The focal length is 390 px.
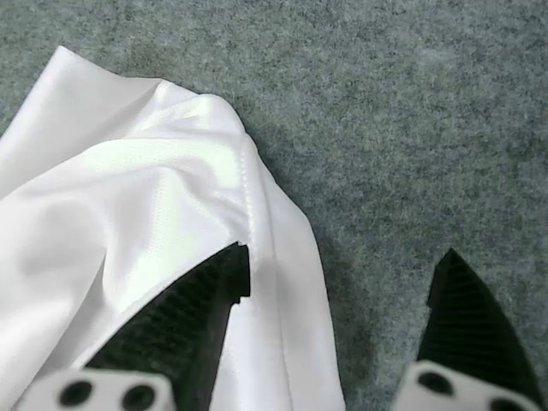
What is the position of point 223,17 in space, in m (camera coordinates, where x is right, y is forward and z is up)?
(-0.021, 0.181, 0.085)

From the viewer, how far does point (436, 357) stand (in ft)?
0.274

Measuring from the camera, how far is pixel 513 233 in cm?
15.8

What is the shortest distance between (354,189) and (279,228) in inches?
1.59

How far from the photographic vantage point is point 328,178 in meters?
0.170

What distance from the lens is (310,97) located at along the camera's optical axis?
0.568 feet

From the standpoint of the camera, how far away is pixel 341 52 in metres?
0.172

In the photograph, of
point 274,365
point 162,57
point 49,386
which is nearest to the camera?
point 49,386

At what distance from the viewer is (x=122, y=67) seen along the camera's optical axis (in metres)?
0.187

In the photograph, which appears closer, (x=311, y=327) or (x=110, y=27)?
(x=311, y=327)

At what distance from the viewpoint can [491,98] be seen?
0.162 m

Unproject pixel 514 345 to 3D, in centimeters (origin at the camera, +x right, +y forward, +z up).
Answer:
(5.4, 8.6, -3.2)

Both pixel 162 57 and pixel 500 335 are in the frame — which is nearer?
pixel 500 335

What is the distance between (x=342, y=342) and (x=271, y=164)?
0.083 meters

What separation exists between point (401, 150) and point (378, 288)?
59 mm

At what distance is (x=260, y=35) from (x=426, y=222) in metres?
0.110

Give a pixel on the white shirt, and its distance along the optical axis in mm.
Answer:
(146,197), 160 mm

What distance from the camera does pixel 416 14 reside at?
0.168 metres
